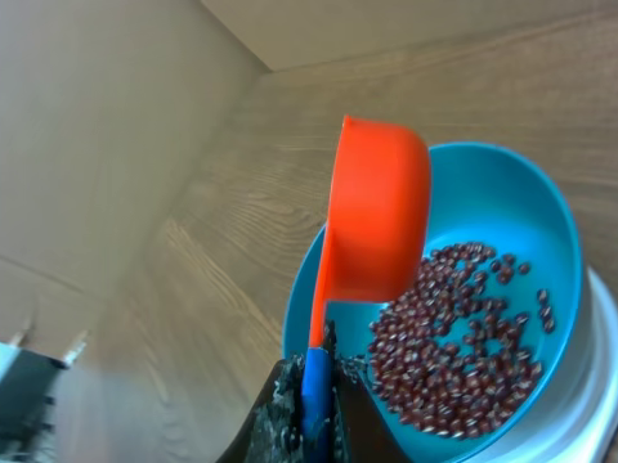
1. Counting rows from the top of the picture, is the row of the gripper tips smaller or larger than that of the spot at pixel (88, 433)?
Smaller.
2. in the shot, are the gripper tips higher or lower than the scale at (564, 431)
Higher.
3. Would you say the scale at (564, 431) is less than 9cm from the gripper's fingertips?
No.
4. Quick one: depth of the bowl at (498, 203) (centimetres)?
23.7cm.
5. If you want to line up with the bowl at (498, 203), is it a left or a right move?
Right.
